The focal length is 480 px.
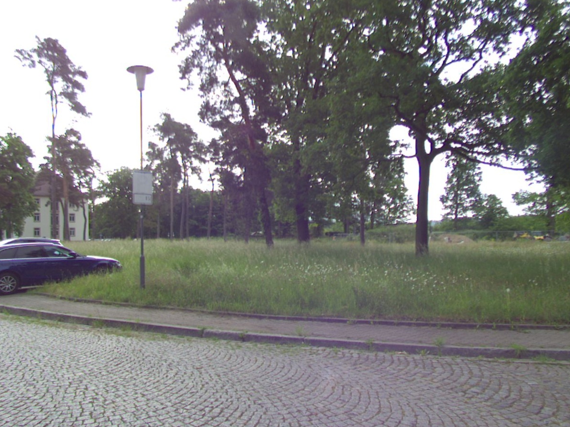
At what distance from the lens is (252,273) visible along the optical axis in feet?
38.9

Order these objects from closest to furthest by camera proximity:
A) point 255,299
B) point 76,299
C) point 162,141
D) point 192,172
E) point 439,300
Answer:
point 439,300, point 255,299, point 76,299, point 162,141, point 192,172

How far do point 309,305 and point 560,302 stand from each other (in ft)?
14.8

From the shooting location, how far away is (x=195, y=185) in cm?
7791

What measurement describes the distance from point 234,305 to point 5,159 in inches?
3178

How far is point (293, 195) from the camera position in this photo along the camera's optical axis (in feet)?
122

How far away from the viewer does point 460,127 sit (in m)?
27.1

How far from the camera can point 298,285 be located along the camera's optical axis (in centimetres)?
983

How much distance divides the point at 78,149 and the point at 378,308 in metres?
71.2

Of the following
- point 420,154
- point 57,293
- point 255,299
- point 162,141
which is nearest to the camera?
point 255,299

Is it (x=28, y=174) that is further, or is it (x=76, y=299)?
(x=28, y=174)

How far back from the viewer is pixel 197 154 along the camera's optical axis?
72.6 meters

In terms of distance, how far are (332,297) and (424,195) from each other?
51.5ft

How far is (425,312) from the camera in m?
8.38

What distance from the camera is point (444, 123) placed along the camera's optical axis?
83.6 ft

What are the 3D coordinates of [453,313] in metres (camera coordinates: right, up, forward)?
(2.89, -1.68, 8.36)

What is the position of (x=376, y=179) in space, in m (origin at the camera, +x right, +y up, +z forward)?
(5.36, 1.98, 28.68)

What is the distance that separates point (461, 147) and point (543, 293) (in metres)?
15.2

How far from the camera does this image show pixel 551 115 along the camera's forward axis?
13.7m

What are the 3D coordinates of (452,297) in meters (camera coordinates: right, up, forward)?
(3.19, -1.57, 9.28)

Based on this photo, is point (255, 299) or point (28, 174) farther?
point (28, 174)

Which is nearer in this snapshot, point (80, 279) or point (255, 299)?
point (255, 299)

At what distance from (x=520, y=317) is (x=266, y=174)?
28.5 m
